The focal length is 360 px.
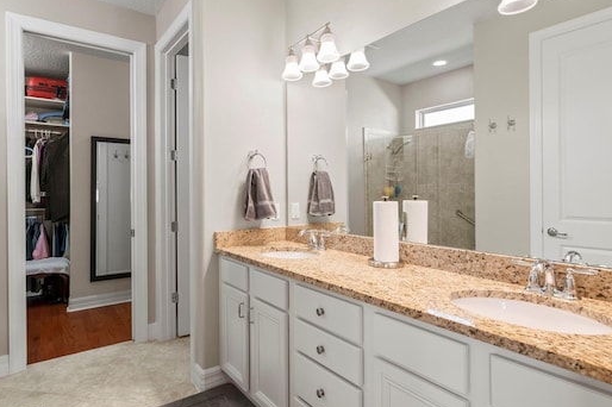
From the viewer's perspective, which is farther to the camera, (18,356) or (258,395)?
(18,356)

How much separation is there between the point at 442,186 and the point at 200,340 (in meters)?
1.72

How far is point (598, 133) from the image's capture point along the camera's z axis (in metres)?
1.20

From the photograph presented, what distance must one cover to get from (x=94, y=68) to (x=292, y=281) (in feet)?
11.2

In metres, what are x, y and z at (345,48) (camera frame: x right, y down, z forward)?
(0.24, -0.96, 2.17)

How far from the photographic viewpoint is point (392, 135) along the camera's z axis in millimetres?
1909

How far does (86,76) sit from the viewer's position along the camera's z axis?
140 inches

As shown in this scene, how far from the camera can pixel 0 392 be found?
85.0 inches

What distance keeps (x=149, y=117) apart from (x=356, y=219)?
6.39ft

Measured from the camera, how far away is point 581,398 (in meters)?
0.82

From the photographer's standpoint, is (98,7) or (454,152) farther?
(98,7)

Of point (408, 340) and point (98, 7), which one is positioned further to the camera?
point (98, 7)

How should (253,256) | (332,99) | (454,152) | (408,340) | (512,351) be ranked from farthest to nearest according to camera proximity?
(332,99) → (253,256) → (454,152) → (408,340) → (512,351)

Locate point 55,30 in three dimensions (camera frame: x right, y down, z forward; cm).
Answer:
(-185, -128, 248)

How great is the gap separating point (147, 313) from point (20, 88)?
1921mm

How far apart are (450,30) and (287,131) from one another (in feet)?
4.07

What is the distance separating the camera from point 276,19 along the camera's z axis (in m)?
2.53

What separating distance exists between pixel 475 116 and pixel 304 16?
1.47 metres

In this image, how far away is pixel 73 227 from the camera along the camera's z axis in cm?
363

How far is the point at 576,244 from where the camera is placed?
1296mm

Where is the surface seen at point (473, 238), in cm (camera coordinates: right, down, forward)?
(72, 15, 159)

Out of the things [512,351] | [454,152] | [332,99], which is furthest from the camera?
[332,99]

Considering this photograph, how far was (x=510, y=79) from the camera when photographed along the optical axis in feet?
4.76
